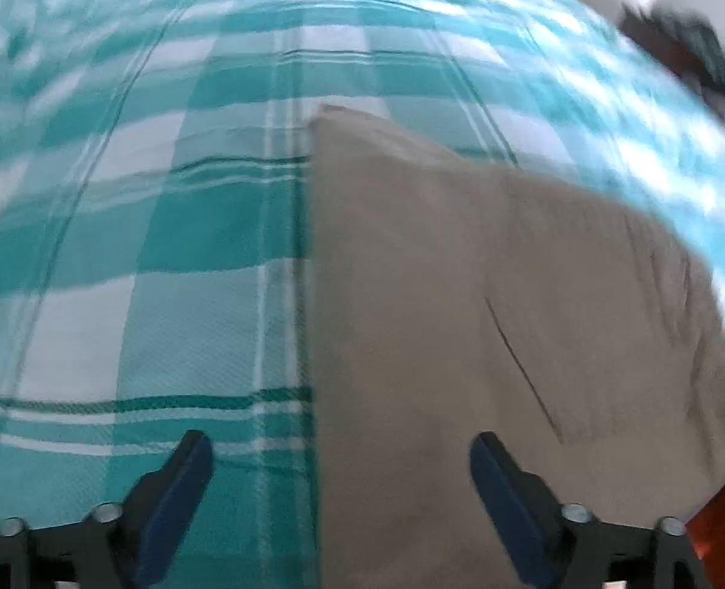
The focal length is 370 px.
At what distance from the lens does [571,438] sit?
6.08 inches

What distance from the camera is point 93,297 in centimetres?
18.6

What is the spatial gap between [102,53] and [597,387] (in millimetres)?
636

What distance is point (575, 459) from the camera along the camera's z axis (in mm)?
149

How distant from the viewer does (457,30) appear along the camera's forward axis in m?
0.41

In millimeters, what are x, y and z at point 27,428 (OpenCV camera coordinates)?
(-184, 68, 134)

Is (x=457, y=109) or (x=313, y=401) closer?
(x=313, y=401)

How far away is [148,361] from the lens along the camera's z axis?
164mm

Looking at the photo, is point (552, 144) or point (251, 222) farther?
point (552, 144)

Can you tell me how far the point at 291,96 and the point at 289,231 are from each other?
16.5cm

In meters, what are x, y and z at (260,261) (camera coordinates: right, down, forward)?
(-0.056, -0.019, 0.203)

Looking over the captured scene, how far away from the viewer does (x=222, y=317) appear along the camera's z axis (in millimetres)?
181

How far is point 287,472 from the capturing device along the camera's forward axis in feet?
0.47

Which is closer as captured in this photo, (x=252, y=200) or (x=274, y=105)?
(x=252, y=200)

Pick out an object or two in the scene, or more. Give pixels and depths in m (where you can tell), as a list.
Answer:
- teal checked bedspread (101, 273): 0.195 m
- beige pants (496, 346)

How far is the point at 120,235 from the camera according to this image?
0.691 ft

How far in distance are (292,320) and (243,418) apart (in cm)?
5.4

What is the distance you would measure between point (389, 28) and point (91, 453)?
1.666ft
